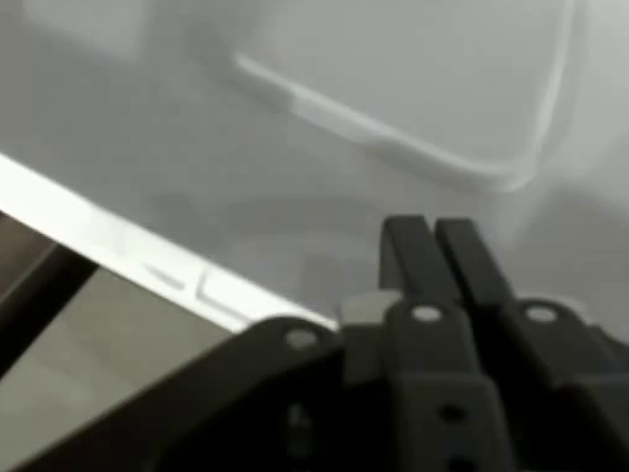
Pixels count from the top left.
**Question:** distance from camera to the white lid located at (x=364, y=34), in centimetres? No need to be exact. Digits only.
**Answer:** 27

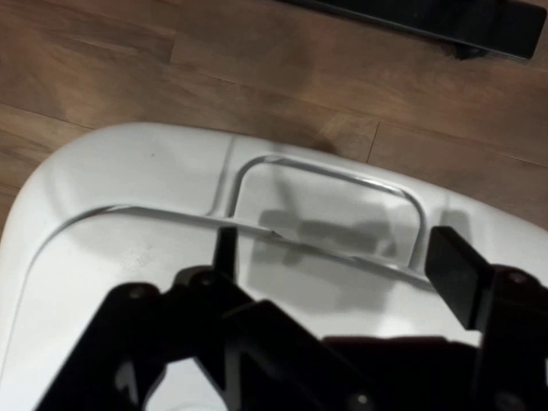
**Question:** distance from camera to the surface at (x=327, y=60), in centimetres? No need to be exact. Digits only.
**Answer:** 75

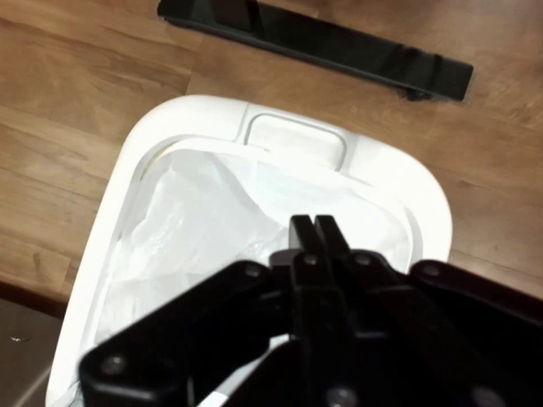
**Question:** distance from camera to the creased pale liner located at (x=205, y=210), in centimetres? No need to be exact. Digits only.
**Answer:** 37

